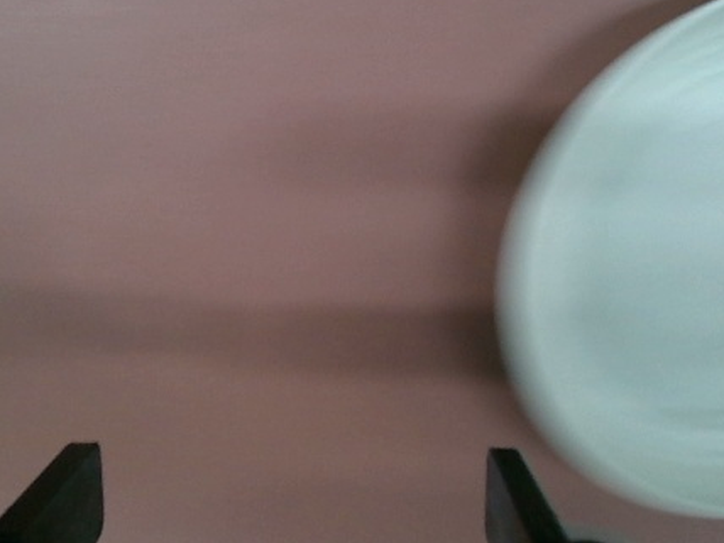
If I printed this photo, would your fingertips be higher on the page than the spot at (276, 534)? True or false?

true

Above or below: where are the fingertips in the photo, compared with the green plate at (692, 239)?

below

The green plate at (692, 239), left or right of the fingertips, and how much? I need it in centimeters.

right by 15.9 cm

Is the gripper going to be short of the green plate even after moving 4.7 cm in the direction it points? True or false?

true

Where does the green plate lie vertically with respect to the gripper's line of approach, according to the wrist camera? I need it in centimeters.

up by 4.0 cm

